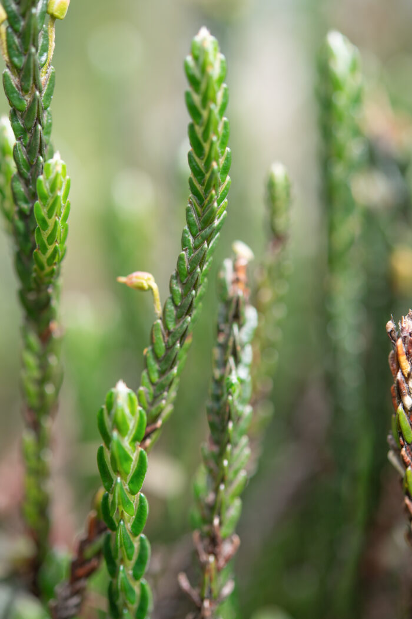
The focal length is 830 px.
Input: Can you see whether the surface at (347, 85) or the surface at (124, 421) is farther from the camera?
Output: The surface at (347, 85).
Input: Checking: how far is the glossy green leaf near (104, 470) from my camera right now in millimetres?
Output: 70mm.
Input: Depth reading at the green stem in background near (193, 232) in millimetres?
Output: 71mm.
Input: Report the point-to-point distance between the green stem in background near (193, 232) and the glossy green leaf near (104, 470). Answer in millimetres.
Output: 22mm.
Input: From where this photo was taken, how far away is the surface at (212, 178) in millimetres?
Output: 70mm.
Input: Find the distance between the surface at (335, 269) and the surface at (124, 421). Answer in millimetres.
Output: 45mm.
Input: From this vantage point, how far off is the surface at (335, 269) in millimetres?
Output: 104mm.
